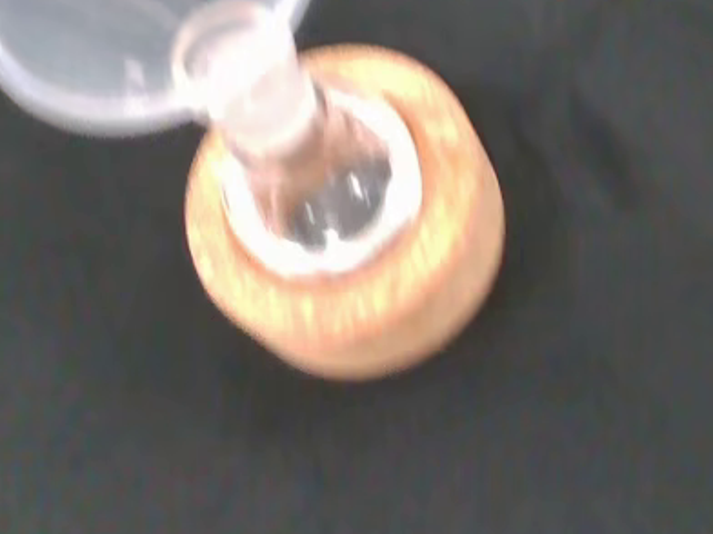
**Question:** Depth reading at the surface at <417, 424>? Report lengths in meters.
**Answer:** That's 0.287 metres.

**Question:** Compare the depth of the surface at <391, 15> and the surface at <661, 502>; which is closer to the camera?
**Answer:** The surface at <661, 502> is closer.

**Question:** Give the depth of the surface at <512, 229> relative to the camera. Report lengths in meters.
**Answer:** Looks like 0.298 metres.

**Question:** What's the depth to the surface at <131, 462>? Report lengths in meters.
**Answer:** About 0.309 metres.

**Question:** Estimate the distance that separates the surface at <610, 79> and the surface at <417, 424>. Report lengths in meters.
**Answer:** Around 0.110 metres, point to point.

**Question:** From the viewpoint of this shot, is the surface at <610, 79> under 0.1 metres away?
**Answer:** No

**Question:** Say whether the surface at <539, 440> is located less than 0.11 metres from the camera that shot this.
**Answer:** No

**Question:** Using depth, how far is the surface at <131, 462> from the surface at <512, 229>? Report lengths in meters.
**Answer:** About 0.120 metres, straight-line.

